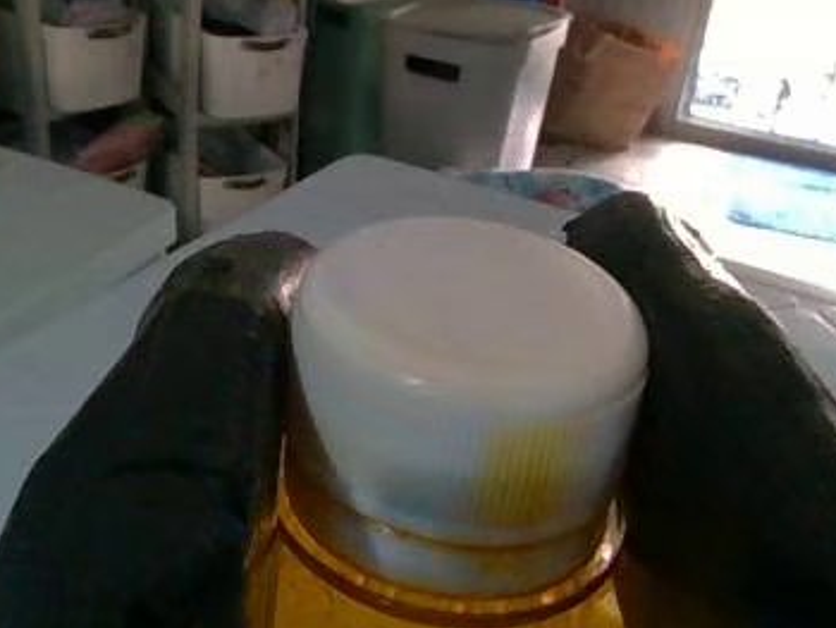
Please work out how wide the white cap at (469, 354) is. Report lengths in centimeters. approx. 2.4 centimeters
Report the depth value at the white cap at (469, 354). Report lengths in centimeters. approx. 6.7 centimeters
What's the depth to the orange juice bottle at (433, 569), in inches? approx. 2.8 inches
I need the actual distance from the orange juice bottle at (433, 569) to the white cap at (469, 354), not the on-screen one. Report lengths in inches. approx. 0.7 inches
